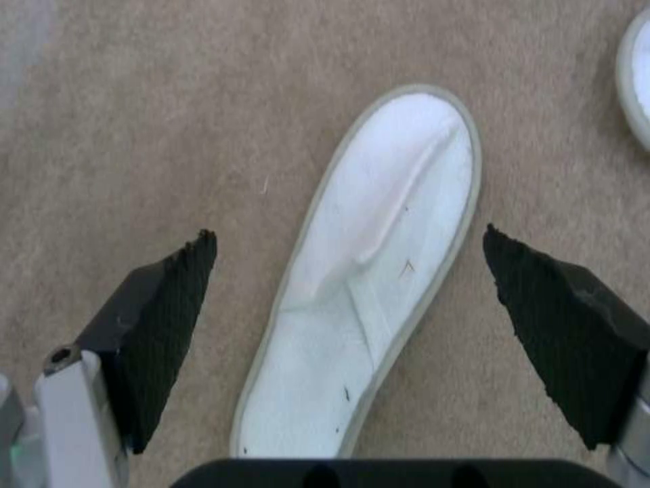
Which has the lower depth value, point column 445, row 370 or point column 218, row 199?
point column 445, row 370
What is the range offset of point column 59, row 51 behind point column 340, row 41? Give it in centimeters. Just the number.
5.4
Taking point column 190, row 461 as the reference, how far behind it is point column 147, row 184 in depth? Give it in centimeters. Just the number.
5.9
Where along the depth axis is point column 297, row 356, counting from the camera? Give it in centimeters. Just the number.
24.3
